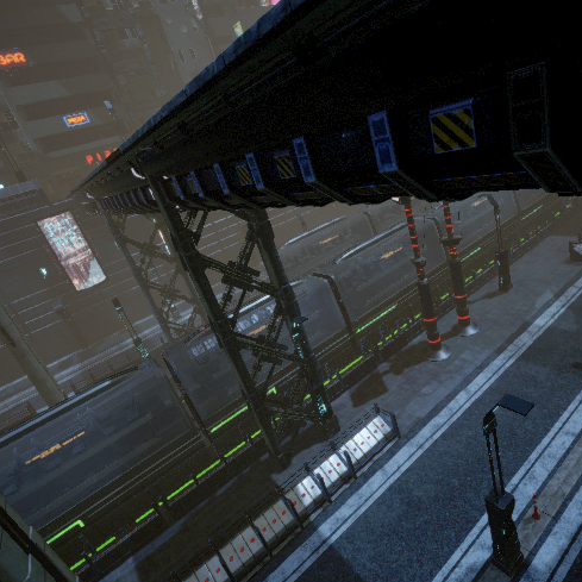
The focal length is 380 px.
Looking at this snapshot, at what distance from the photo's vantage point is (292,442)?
49.0 ft

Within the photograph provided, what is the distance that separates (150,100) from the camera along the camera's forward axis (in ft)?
147

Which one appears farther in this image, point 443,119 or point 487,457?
point 487,457

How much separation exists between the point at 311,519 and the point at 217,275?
31.1 metres

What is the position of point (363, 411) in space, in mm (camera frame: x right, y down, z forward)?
(3167, 5187, 16170)

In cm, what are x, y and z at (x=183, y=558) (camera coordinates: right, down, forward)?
(-348, 882, 1280)

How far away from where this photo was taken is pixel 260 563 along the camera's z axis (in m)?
11.7

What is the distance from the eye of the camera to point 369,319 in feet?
65.1

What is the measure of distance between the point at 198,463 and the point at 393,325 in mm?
12015

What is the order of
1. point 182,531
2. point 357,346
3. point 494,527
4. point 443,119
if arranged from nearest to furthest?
1. point 443,119
2. point 494,527
3. point 182,531
4. point 357,346

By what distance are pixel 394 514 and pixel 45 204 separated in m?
34.3

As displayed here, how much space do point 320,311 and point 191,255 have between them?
8.84 meters

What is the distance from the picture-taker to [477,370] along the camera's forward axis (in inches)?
630

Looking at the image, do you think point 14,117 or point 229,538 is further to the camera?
point 14,117

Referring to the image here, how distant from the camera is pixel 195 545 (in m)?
13.1

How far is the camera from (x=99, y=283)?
112ft

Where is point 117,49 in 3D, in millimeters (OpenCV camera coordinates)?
(-19015, -26710, 44206)

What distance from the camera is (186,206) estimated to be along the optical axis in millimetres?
10471

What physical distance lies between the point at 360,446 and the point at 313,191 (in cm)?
1130

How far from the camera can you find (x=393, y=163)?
3.50 metres

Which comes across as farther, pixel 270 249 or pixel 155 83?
pixel 155 83

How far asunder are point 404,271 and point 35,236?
2927cm

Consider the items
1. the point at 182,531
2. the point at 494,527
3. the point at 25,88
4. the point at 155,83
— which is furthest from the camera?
the point at 155,83
